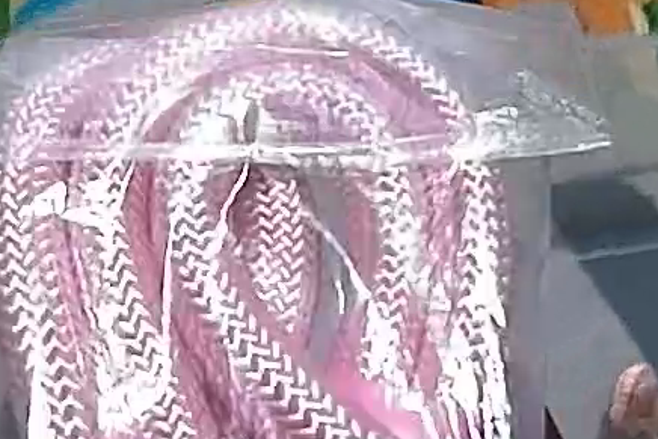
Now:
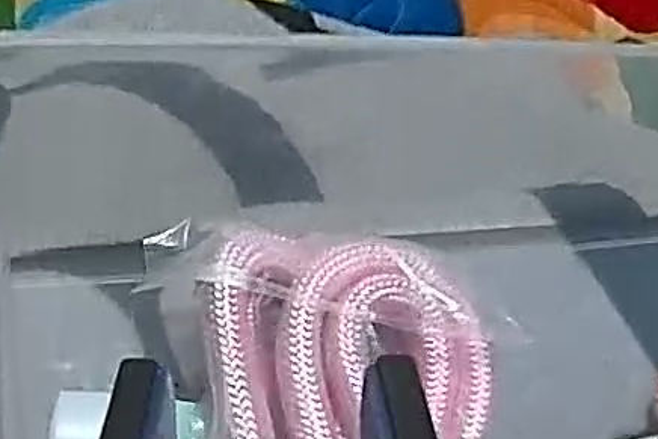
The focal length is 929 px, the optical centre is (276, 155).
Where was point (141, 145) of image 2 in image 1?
hidden
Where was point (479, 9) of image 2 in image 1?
out of view
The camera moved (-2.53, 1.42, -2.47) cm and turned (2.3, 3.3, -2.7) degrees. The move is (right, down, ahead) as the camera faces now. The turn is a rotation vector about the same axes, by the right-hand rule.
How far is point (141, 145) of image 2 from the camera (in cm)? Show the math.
In image 1: hidden, so can't triangulate
Depth ≈ 22.9 cm
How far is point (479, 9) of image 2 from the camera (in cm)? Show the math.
In image 1: out of view, so can't triangulate
Depth ≈ 60.0 cm
